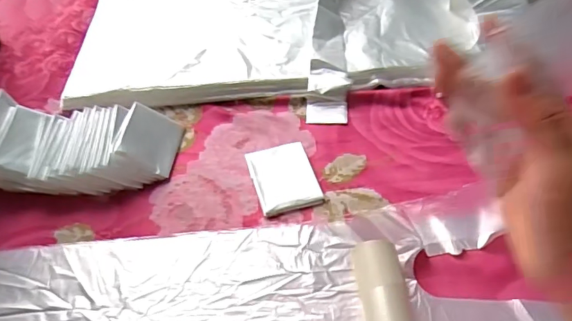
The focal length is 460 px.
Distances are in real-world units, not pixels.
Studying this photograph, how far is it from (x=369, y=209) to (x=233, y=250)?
13.6 cm

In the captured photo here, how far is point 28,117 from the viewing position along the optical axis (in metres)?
0.507

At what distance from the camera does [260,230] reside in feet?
1.475

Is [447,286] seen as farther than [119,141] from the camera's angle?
No

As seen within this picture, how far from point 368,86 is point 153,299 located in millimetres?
341

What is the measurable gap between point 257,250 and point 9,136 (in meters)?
0.292

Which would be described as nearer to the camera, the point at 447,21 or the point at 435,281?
the point at 435,281

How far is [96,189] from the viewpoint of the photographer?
47.9 centimetres

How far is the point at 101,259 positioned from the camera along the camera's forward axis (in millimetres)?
436

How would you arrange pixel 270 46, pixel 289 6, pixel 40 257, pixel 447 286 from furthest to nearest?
pixel 289 6 > pixel 270 46 > pixel 40 257 > pixel 447 286

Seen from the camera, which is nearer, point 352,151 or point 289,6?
point 352,151

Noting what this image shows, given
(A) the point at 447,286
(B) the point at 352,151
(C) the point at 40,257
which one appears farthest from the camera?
(B) the point at 352,151

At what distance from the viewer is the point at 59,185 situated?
468mm

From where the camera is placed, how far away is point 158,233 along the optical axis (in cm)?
45.3

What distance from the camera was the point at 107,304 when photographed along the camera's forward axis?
41.1cm

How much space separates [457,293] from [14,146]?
45.6 cm

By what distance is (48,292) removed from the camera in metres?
0.418

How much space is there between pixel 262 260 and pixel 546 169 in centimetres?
27.8

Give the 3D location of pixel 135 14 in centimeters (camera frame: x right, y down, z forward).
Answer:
(-21.7, -21.0, 66.6)

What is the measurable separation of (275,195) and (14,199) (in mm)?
277

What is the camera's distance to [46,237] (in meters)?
0.458

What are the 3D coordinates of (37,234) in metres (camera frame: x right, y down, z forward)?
(-0.246, 0.074, 0.459)

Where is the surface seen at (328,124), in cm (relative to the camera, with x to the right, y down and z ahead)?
(5.0, -4.2, 54.0)
